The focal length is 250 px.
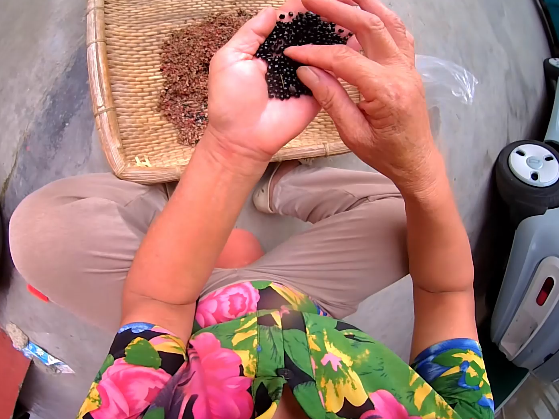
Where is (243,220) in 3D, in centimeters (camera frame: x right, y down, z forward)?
(-9.2, 2.8, 63.4)

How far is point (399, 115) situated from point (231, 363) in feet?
0.701

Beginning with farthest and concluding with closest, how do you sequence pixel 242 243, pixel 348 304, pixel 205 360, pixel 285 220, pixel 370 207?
pixel 285 220 > pixel 242 243 > pixel 348 304 > pixel 370 207 > pixel 205 360

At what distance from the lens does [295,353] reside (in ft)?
0.646

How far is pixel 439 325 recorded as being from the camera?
0.203 meters

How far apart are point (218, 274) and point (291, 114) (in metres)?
0.297

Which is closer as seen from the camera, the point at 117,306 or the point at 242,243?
the point at 117,306

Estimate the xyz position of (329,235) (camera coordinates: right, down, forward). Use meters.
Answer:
(0.072, 0.037, 0.351)

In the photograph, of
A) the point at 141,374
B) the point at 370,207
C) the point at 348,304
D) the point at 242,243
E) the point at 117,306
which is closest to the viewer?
the point at 141,374

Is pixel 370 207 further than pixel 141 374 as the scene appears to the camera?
Yes

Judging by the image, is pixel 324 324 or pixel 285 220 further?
pixel 285 220

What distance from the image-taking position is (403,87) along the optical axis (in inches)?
4.37

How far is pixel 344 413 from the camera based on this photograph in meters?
0.144

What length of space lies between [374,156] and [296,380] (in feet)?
0.594

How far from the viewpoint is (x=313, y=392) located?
0.160 meters

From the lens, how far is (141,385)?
0.416 ft

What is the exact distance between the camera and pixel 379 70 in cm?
11.4

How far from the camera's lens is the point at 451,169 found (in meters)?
0.874

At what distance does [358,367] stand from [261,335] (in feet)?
0.326

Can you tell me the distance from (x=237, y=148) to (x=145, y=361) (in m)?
0.181

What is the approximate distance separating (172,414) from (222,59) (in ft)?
0.786

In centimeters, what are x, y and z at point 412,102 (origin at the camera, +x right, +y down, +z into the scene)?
(7.5, -6.0, 11.5)

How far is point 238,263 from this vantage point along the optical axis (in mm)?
516
